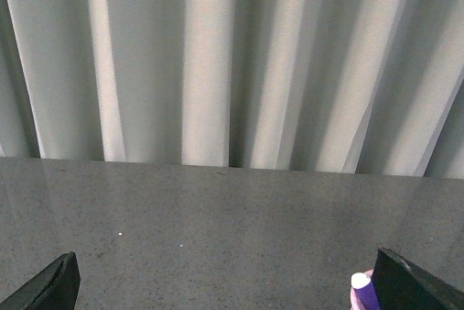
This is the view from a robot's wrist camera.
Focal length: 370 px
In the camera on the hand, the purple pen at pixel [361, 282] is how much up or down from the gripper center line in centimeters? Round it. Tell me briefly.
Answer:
14 cm down in the tool frame.
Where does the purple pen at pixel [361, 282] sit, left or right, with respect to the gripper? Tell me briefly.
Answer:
right
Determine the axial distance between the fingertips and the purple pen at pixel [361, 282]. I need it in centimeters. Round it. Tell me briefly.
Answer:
13 cm or so.
